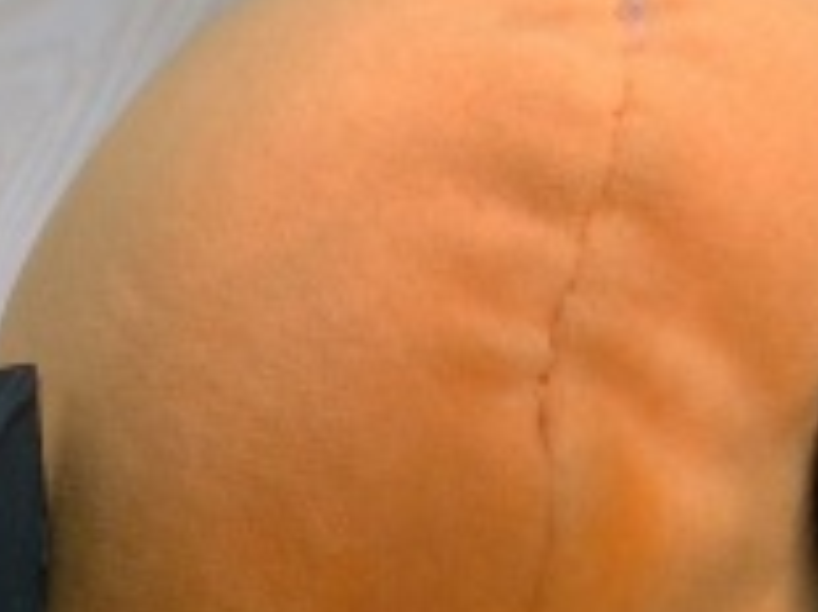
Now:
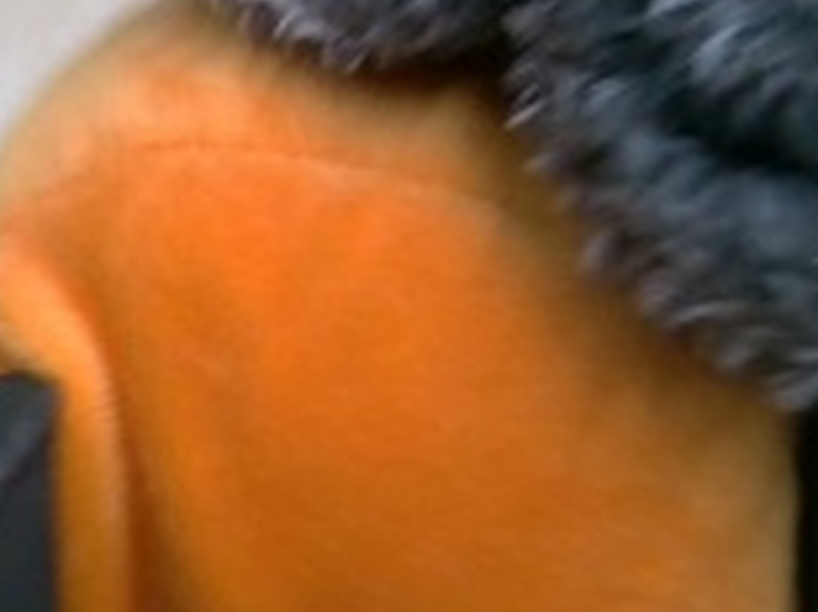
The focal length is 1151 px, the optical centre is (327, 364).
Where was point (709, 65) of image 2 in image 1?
moved
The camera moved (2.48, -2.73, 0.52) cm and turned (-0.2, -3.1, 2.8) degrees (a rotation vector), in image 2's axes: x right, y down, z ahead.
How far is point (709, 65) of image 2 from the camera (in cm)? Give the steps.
Same point in image 1: it moved, so can't triangulate
Estimated depth ≈ 8.0 cm
